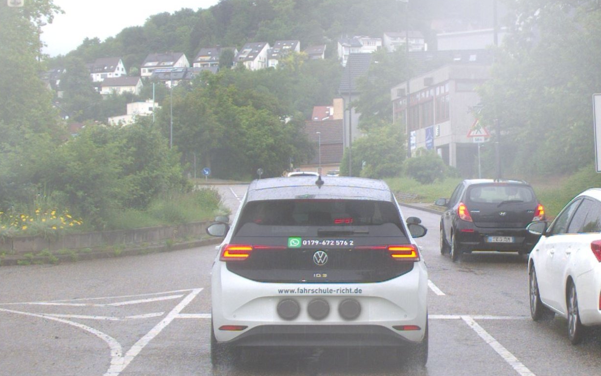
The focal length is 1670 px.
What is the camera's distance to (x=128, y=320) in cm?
1809

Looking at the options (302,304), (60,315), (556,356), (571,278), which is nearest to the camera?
(302,304)

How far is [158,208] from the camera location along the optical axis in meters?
34.9

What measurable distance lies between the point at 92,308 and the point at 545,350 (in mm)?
6354

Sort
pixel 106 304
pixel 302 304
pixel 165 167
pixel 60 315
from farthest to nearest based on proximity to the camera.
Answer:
pixel 165 167, pixel 106 304, pixel 60 315, pixel 302 304

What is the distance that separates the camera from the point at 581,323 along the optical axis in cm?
1578

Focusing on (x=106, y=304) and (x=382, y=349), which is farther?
(x=106, y=304)

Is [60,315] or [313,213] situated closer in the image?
[313,213]

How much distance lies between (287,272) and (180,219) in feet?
70.4

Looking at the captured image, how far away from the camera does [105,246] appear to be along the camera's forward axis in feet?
98.0

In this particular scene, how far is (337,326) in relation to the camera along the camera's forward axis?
41.4 feet

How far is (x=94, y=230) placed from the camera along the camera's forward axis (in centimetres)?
3021

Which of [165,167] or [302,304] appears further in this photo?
[165,167]

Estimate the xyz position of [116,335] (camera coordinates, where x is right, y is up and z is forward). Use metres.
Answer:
(-1.81, -1.44, 16.48)

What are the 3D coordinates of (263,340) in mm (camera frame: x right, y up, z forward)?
(-277, -1154, 12712)

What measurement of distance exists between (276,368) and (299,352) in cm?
24

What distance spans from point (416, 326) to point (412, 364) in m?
0.29

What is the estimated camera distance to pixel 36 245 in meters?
28.7

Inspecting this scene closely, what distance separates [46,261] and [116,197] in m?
3.08

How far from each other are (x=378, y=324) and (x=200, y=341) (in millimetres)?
3360

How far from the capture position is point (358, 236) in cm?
1278

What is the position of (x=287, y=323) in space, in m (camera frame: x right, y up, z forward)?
(-0.10, -1.02, 12.67)

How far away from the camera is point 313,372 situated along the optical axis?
13312mm
